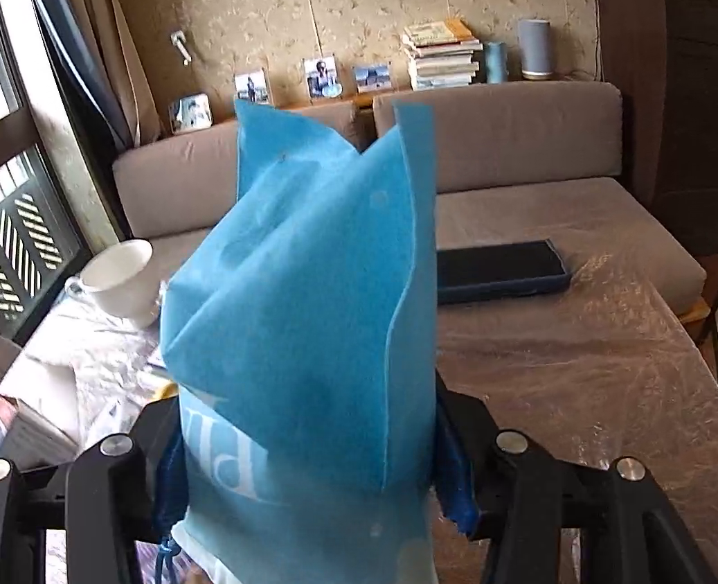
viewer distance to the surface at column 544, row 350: 12.4 in
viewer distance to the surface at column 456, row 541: 8.5 in
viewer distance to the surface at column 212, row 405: 3.1 in
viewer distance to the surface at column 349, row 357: 3.2 in
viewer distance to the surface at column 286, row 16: 52.5 in
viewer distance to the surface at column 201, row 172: 53.7 in
